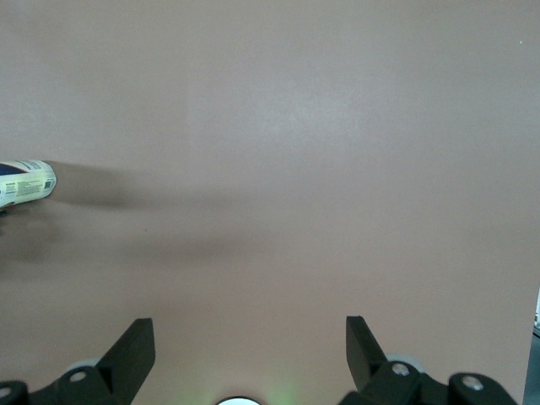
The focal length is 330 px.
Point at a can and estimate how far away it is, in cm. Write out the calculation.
Position in the image: (25, 181)
Endpoints: (26, 160), (29, 201)
Size in pixels = sqrt((29 - 26)**2 + (201 - 160)**2) = 41 px
Real size ~ 7.1 cm
Depth = focal length * real size / size in pixels = 330 * 7.1 / 41 = 57.1 cm
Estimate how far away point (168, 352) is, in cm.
70.1
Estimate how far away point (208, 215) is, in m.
0.654
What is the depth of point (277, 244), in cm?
67.3
